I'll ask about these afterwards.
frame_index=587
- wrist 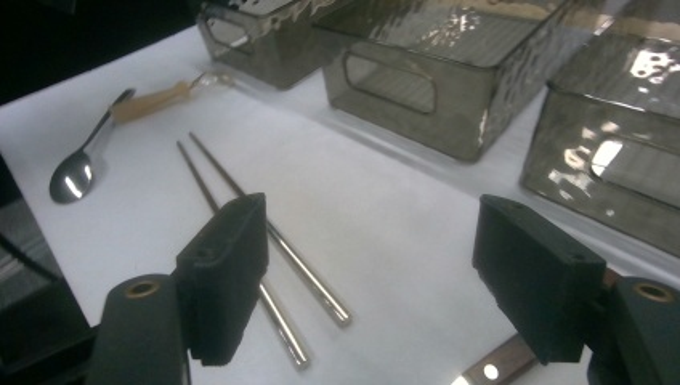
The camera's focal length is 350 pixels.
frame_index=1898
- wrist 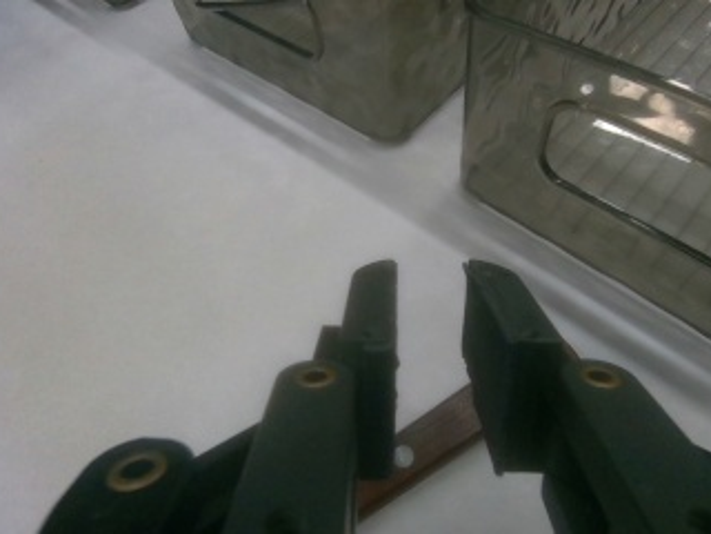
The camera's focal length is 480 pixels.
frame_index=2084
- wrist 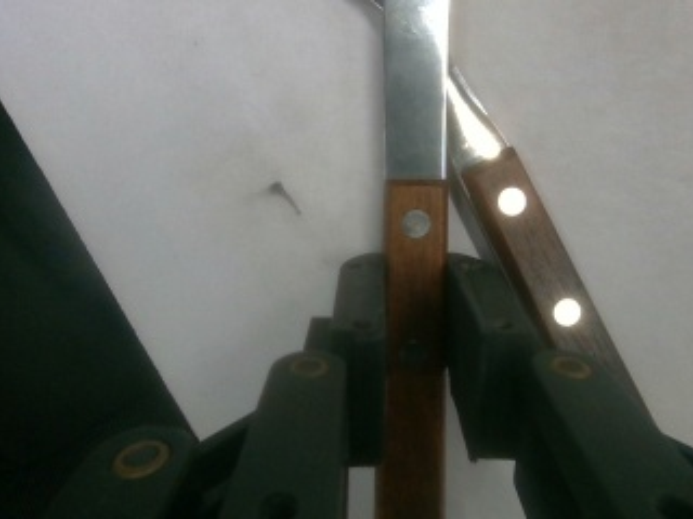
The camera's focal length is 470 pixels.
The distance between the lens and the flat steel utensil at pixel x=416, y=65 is 9.0 cm.
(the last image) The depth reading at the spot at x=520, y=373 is 7.0 cm.
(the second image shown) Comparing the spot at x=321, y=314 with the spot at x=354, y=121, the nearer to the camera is the spot at x=321, y=314.
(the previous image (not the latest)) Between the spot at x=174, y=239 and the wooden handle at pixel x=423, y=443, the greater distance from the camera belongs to the spot at x=174, y=239.
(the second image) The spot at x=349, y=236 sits 18.9 cm from the camera.
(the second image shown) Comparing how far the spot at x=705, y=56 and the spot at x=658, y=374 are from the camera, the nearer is the spot at x=658, y=374.
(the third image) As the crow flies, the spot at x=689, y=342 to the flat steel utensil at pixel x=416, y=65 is 9.4 cm.
